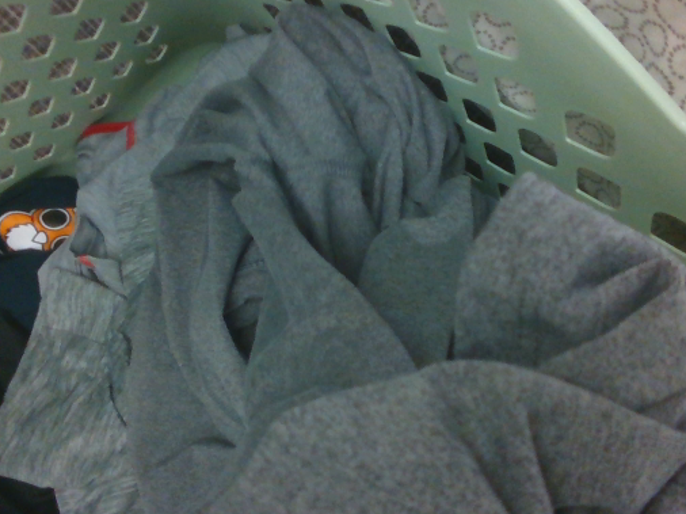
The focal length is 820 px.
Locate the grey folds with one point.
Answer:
(334, 327)

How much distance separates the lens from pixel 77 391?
517 millimetres

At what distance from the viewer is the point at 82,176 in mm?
531

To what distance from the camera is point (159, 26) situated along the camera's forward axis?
49.6 centimetres

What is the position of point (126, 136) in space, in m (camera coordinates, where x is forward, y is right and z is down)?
(0.519, -0.138, -0.077)

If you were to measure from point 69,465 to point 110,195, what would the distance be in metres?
0.168

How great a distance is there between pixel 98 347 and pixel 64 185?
4.48 inches

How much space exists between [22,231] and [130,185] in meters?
0.094

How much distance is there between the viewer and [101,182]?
1.683ft

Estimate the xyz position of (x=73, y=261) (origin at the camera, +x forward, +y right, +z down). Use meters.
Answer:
(0.521, -0.172, 0.003)

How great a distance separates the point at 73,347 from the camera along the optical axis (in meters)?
0.524

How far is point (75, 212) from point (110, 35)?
134mm

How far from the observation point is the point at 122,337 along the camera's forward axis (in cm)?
50.4

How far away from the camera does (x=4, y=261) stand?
1.784ft

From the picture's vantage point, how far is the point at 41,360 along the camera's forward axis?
0.530 m
